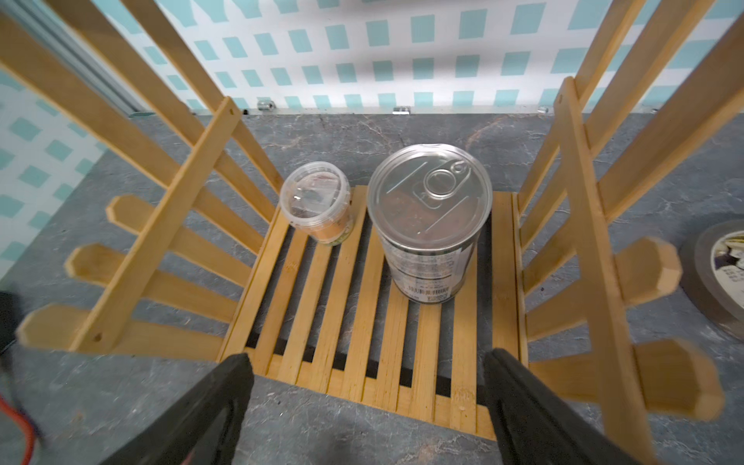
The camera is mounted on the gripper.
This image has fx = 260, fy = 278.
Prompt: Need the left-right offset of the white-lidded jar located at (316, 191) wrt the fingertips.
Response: 5.2 centimeters to the left.

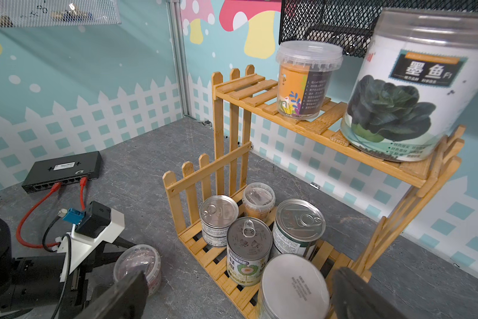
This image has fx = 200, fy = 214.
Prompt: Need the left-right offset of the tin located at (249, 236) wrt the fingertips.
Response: 1.6 centimeters to the right.

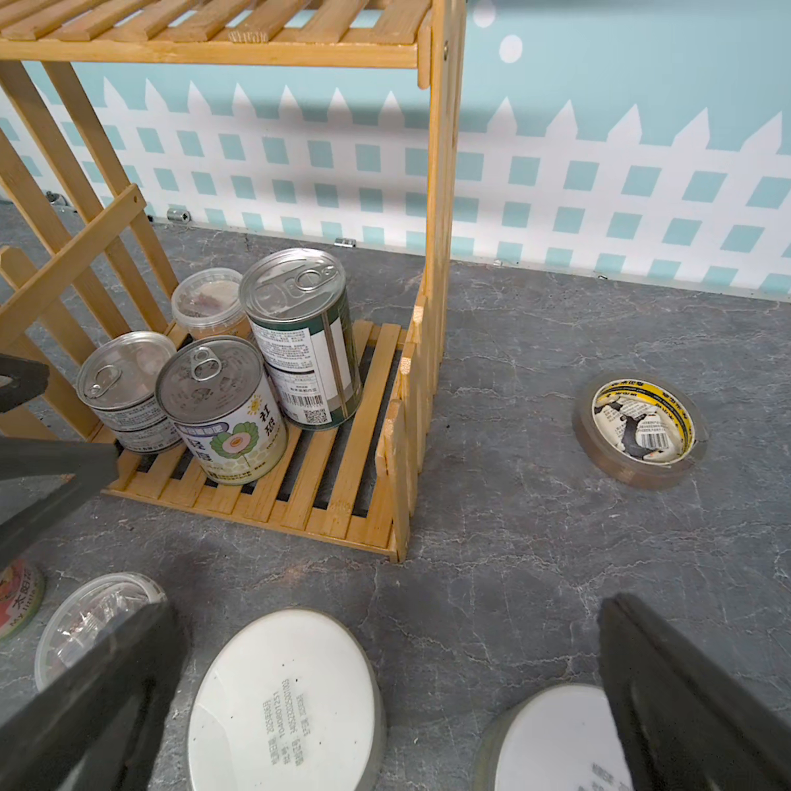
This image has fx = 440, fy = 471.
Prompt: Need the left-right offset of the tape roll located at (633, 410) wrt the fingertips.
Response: 21.5 centimeters to the right.

